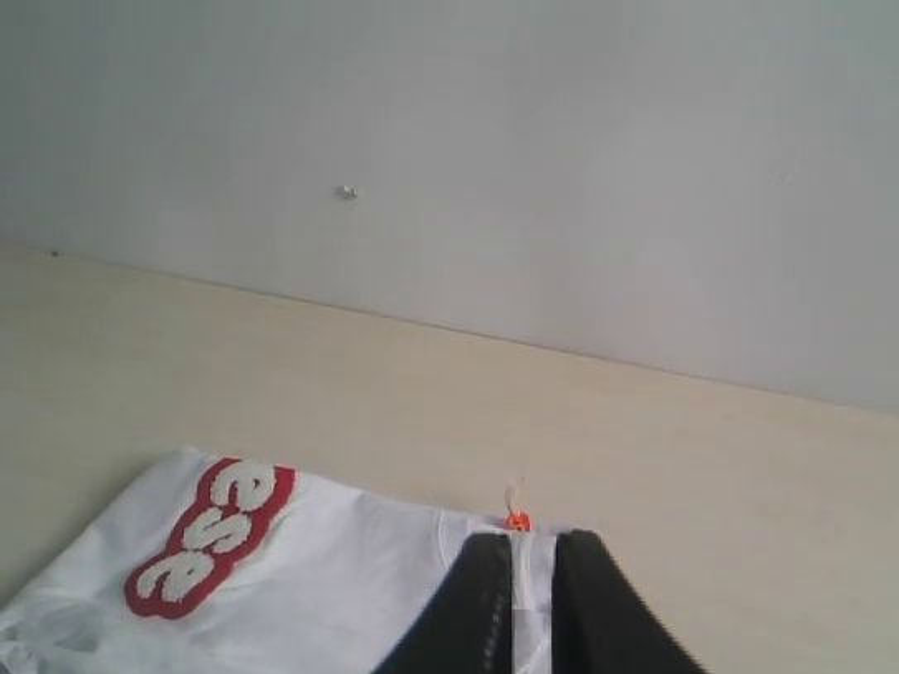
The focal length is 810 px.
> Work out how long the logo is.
I make the logo about 119 millimeters.
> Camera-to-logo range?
The depth is 546 millimeters.
